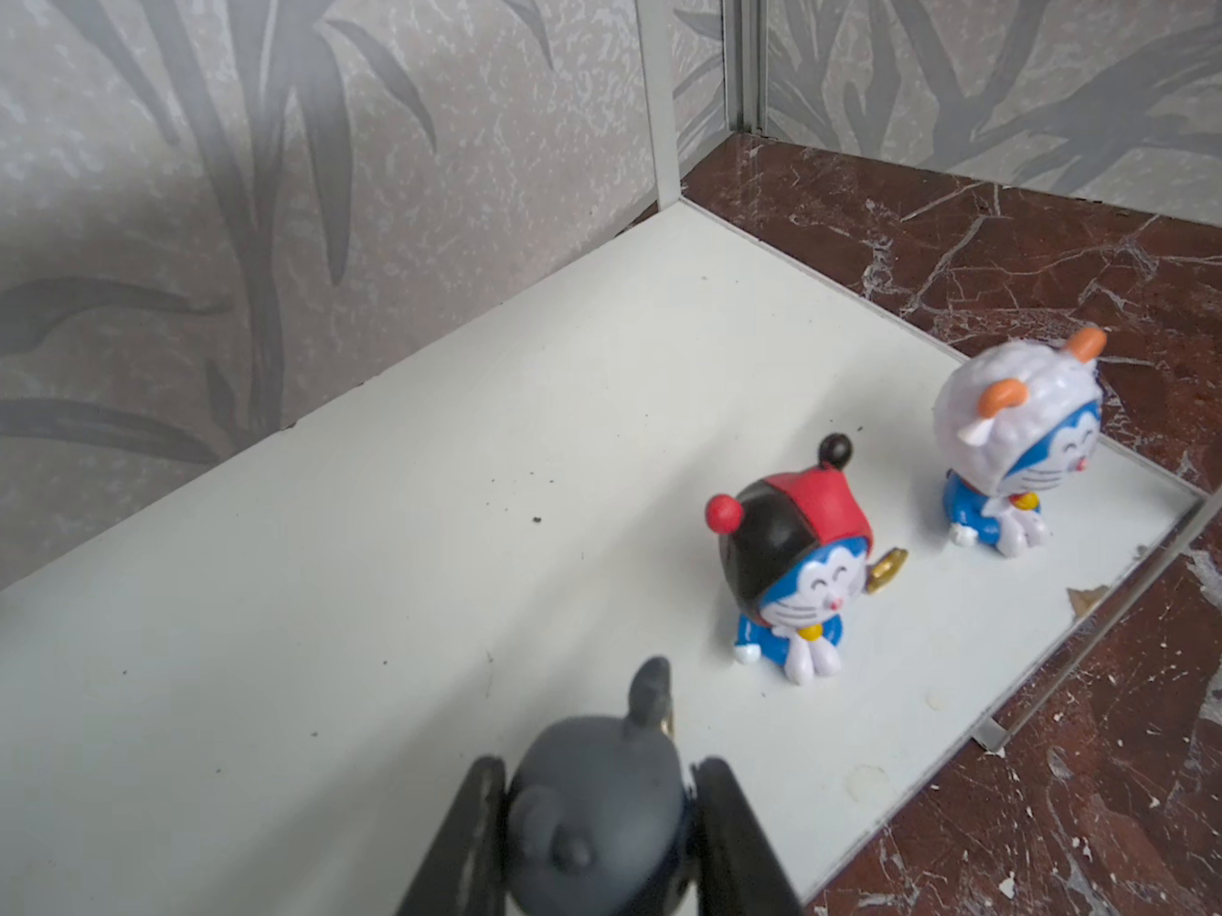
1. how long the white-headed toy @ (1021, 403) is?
It's about 5 centimeters long.
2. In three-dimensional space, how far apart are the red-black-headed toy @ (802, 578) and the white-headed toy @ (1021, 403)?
Straight line: 6 centimeters.
